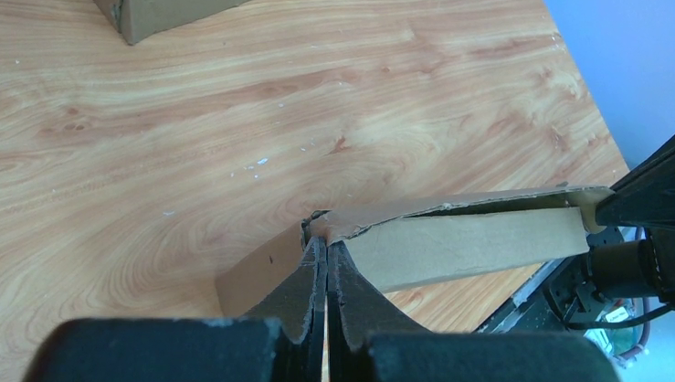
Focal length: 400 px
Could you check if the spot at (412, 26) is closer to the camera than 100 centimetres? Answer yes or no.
yes

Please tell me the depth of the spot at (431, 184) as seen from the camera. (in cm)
38.7 centimetres

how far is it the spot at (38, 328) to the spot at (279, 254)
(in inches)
5.4 inches

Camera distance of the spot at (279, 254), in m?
0.188 metres

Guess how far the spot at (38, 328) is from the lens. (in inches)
8.0 inches

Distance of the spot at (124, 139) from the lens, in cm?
25.3 centimetres

